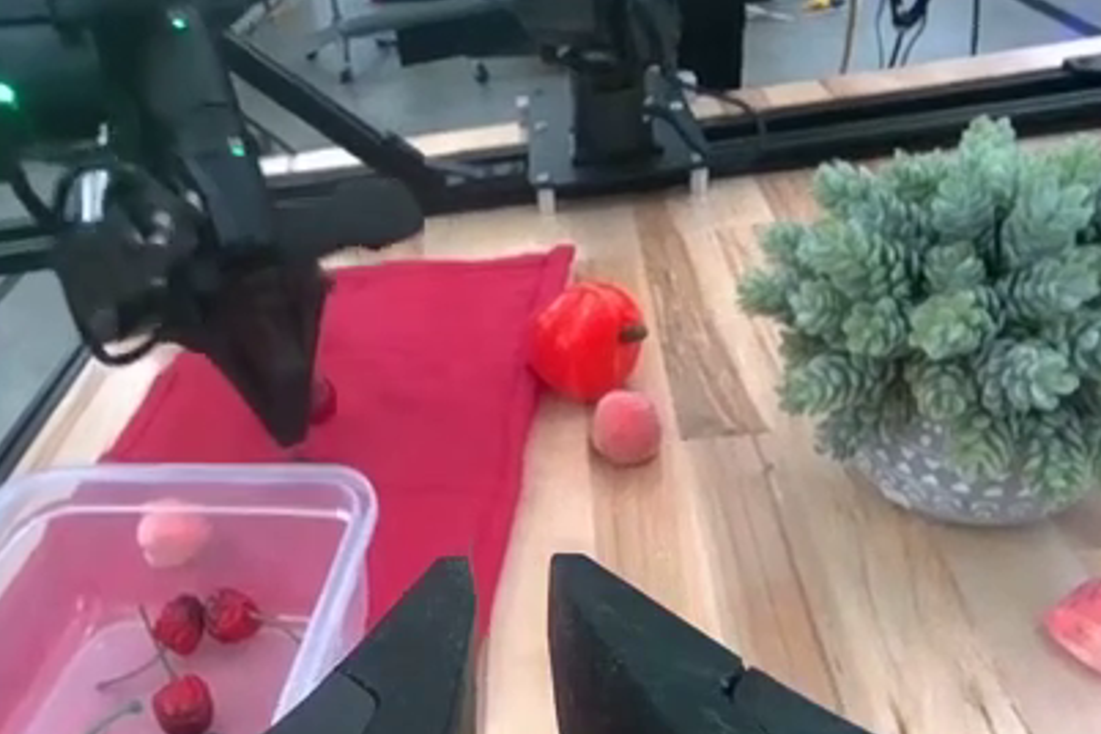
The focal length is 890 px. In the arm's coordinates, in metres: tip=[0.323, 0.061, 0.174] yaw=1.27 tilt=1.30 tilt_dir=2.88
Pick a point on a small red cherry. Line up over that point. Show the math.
Small red cherry: at (179, 631)
Where the gripper would land: below the picture
Gap right in the picture ~ -0.137 m
Gap up in the picture ~ 0.166 m
Picture right, in the arm's axes = (cos(yaw), sin(yaw)) = (cos(1.27), sin(1.27)) = (0.296, 0.955)
Picture up, in the arm's axes = (-sin(yaw), cos(yaw)) = (-0.955, 0.296)
Move = gap right * picture right + gap up * picture up = -0.137 * (0.296, 0.955) + 0.166 * (-0.955, 0.296) = (-0.199, -0.082) m
Target = tip + move = (0.323, 0.061) + (-0.199, -0.082) = (0.124, -0.021) m
Length of the move = sqrt((-0.199)**2 + (-0.082)**2) = 0.215 m
Lined up before moving (within 0.02 m)? 0.215 >= 0.02, so no
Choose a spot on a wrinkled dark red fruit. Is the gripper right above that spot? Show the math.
Wrinkled dark red fruit: at (184, 699)
Where the gripper would land: below the picture
Gap right in the picture ~ -0.125 m
Gap up in the picture ~ 0.128 m
Picture right, in the arm's axes = (cos(yaw), sin(yaw)) = (cos(1.27), sin(1.27)) = (0.296, 0.955)
Picture up, in the arm's axes = (-sin(yaw), cos(yaw)) = (-0.955, 0.296)
Move = gap right * picture right + gap up * picture up = -0.125 * (0.296, 0.955) + 0.128 * (-0.955, 0.296) = (-0.159, -0.081) m
Target = tip + move = (0.323, 0.061) + (-0.159, -0.081) = (0.164, -0.020) m
Length of the move = sqrt((-0.159)**2 + (-0.081)**2) = 0.178 m
Lined up (within 0.02 m)? 0.178 >= 0.02, so no
